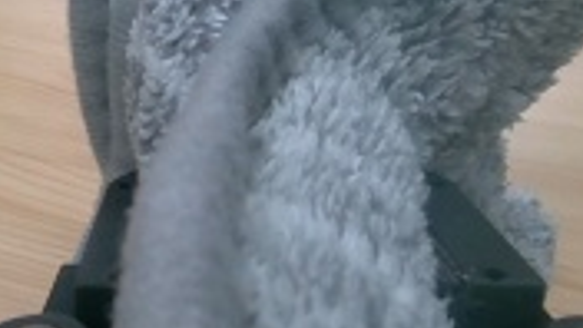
depth check: pixel (34, 101) beyond pixel (279, 144)? (yes/no)
=> yes
depth check: pixel (170, 256) beyond pixel (581, 256)? (yes/no)
=> no
depth check: pixel (538, 144) beyond pixel (243, 44)? (yes/no)
=> yes
distance camera pixel (299, 190)
Use millimeters.
=> 77
